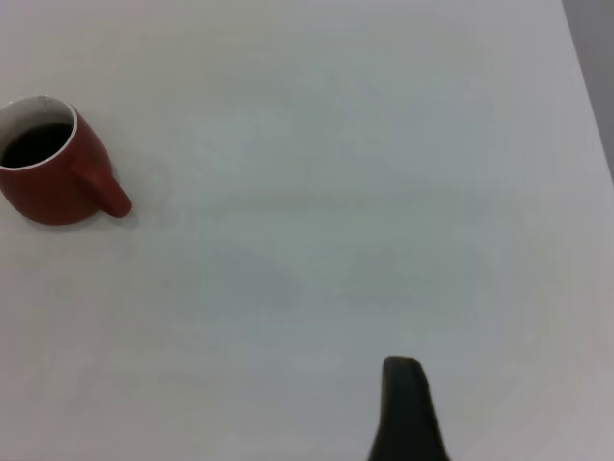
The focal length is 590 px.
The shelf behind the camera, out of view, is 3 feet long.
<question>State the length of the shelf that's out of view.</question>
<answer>3 feet</answer>
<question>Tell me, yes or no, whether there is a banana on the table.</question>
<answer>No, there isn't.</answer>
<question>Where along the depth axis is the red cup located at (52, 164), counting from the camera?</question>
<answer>0.491 m</answer>
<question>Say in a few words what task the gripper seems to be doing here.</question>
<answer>Possibly reaching for a mug</answer>
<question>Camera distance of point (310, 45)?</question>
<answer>0.679 m</answer>
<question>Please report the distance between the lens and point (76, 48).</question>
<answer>0.673 m</answer>
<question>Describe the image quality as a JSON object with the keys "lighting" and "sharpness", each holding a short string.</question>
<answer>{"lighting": "soft and somewhat dim", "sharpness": "slightly soft"}</answer>
